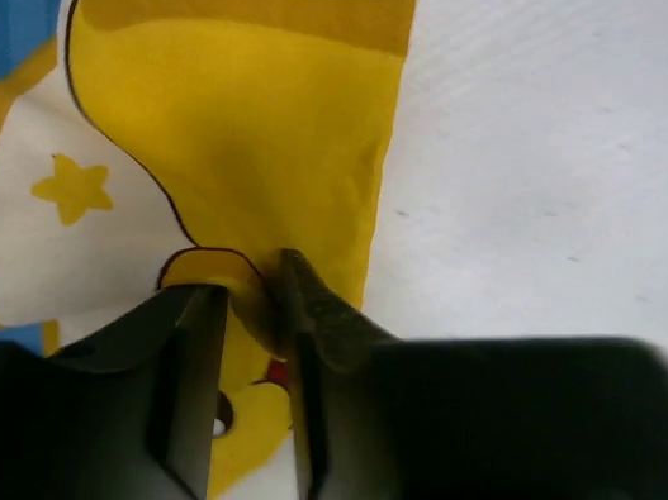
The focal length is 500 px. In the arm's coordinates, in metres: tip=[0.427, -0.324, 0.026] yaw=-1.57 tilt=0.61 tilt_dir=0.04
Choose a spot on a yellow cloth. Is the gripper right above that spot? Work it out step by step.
Yellow cloth: at (230, 133)
Where the gripper would land: (251, 257)
Gap right in the image ≈ -0.004 m
Gap up in the image ≈ 0.039 m
Image right, in the arm's axes = (cos(yaw), sin(yaw)) = (cos(-1.57), sin(-1.57)) = (0.001, -1.000)
Image up, in the arm's axes = (-sin(yaw), cos(yaw)) = (1.000, 0.001)
Move = gap right · image right + gap up · image up = -0.004 · (0.001, -1.000) + 0.039 · (1.000, 0.001) = (0.039, 0.004) m
New position = tip + move = (0.427, -0.324) + (0.039, 0.004) = (0.466, -0.320) m
Length of the move = √(0.039² + 0.004²) = 0.039 m
Lined up (within 0.02 m)? 0.039 ≥ 0.02, so no
